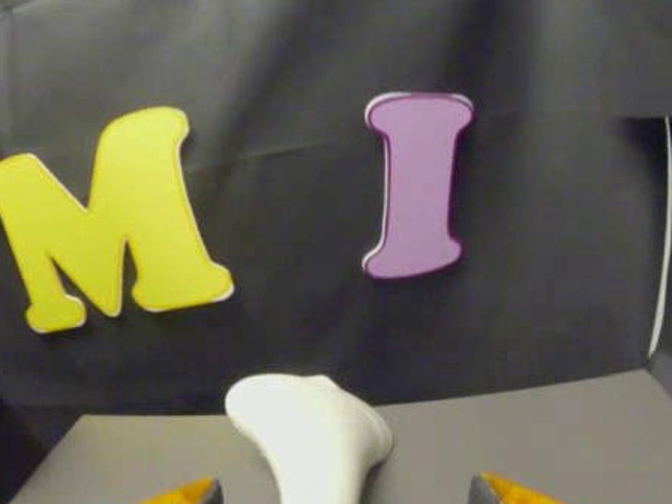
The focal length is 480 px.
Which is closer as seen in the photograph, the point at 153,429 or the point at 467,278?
the point at 153,429

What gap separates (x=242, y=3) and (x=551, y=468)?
724 millimetres

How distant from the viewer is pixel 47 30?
579 mm

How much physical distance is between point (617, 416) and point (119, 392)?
2.426ft

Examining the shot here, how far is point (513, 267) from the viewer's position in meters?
0.723

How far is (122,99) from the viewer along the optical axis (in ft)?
2.035

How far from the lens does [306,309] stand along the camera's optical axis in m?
0.736

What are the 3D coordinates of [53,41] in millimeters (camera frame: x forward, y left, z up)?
(585, 439, 390)

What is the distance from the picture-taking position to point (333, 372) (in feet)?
2.535

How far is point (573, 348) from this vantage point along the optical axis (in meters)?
0.736

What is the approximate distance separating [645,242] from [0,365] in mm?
1141

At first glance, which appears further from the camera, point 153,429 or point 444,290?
point 444,290

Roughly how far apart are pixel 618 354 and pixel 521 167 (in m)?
0.411

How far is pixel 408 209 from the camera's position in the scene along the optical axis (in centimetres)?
71.6

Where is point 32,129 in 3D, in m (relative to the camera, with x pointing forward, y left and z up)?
(0.613, 0.466, 0.228)

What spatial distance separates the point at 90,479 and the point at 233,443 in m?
0.128

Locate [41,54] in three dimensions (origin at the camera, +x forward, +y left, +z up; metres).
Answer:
(0.587, 0.459, 0.368)

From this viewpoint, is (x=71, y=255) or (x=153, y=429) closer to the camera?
(x=153, y=429)

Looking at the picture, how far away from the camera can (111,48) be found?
0.601 m

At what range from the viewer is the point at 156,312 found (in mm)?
701

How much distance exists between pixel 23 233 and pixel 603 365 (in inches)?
39.54
